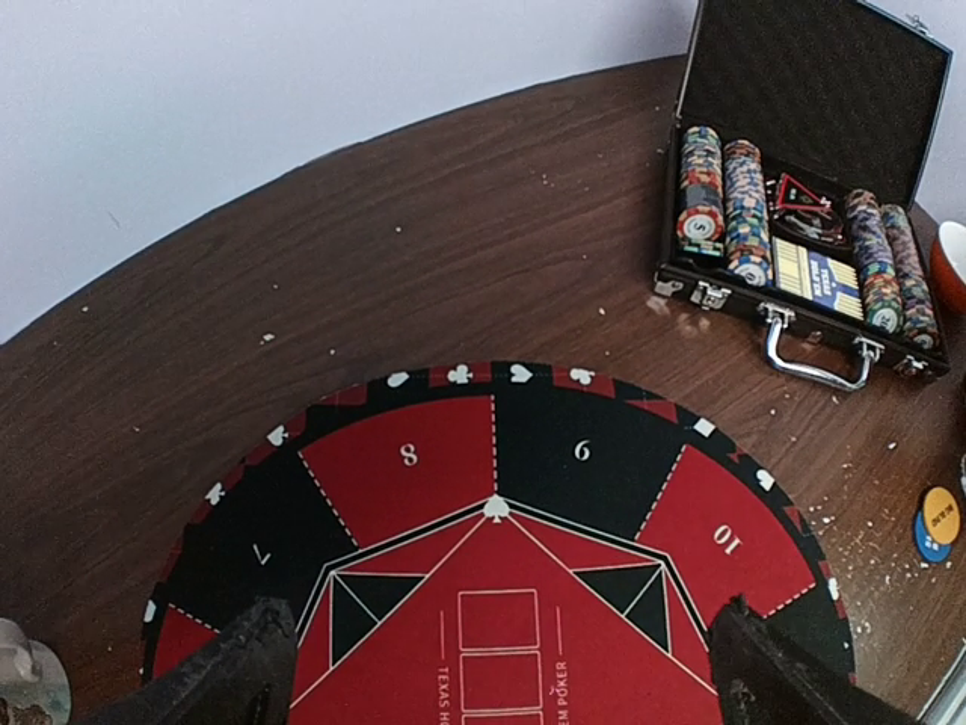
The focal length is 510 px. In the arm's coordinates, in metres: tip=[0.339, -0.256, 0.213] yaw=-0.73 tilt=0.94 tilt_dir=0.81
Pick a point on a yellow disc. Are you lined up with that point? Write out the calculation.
Yellow disc: at (933, 509)
Going straight down, the gripper lands at: (491, 637)
Offset right in the picture ≈ 0.359 m
Offset up in the picture ≈ 0.054 m
Picture right, in the arm's axes = (cos(yaw), sin(yaw)) = (cos(-0.73), sin(-0.73)) = (0.745, -0.667)
Picture up, in the arm's axes = (-sin(yaw), cos(yaw)) = (0.667, 0.745)
Move = offset right · picture right + offset up · picture up = 0.359 · (0.745, -0.667) + 0.054 · (0.667, 0.745) = (0.303, -0.199) m
New position = tip + move = (0.339, -0.256) + (0.303, -0.199) = (0.642, -0.455) m
Distance to move = √(0.303² + (-0.199)²) = 0.363 m
Lined up (within 0.02 m)? 0.363 ≥ 0.02, so no
